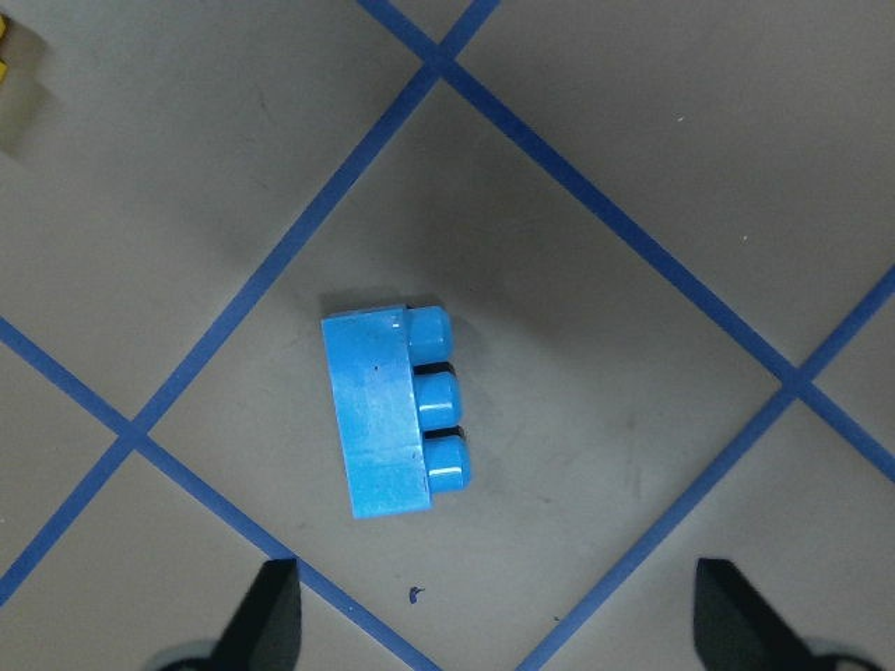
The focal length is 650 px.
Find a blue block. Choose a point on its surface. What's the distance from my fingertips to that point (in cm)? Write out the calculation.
Where the fingertips would meet: pixel (501, 570), depth: about 16.0 cm
Blue block: pixel (389, 404), depth: about 29.3 cm
Ahead = object depth - fingertip depth = 29.3 - 16.0 = 13.3 cm
Right of the fingertips: about -4.0 cm
Down from the fingertips: about -2.7 cm
Straight-line distance = sqrt(ahead^2 + right^2 + down^2) = sqrt(13.3^2 + (-4.0)^2 + (-2.7)^2) = 14.1 cm
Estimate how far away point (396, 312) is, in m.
0.288
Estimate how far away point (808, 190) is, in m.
0.311
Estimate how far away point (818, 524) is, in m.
0.333
